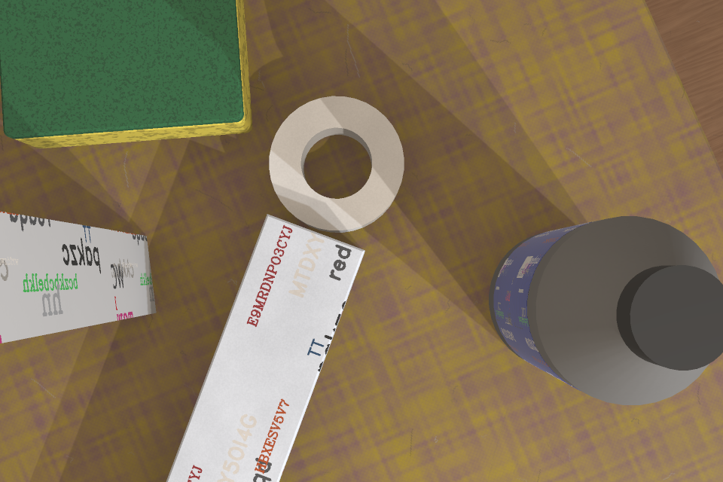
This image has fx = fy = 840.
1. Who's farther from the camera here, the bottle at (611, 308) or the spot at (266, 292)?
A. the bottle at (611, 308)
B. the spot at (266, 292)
B
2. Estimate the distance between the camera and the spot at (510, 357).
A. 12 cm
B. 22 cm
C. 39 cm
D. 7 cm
C
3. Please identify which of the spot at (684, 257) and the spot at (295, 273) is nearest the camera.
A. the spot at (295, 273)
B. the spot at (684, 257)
B
